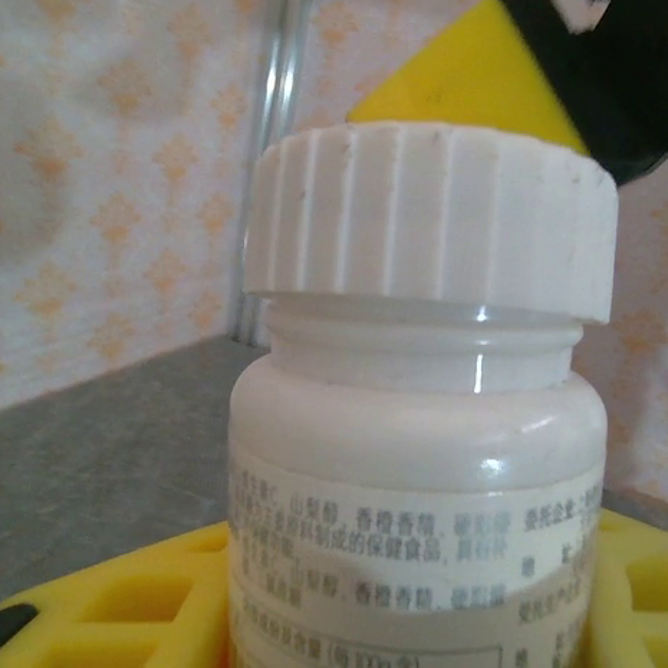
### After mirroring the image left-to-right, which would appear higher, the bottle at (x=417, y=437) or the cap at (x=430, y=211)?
the cap

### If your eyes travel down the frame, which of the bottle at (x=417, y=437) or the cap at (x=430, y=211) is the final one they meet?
the bottle

